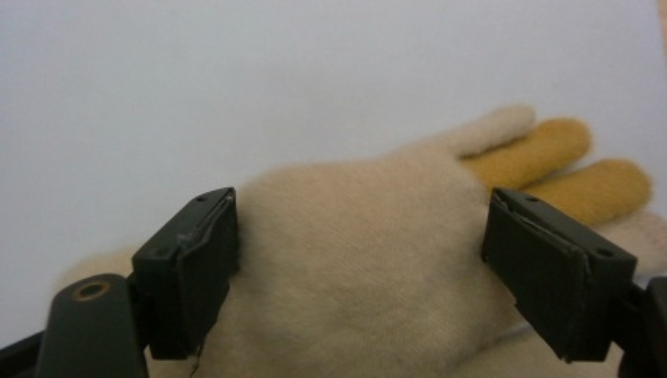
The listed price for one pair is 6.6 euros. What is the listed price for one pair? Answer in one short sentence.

The listed price is 6.6 euros.

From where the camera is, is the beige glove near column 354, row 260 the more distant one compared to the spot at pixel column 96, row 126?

no

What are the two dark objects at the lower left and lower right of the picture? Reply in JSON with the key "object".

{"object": "gripper jaws"}

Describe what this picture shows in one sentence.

A beige fabric glove with some yellow fingers lies on a plain pale surface between the two black jaws of a gripper.

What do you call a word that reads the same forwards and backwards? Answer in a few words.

a palindrome

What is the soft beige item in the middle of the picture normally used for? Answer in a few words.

covering and protecting a hand

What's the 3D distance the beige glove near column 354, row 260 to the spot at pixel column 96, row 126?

13.4 centimeters

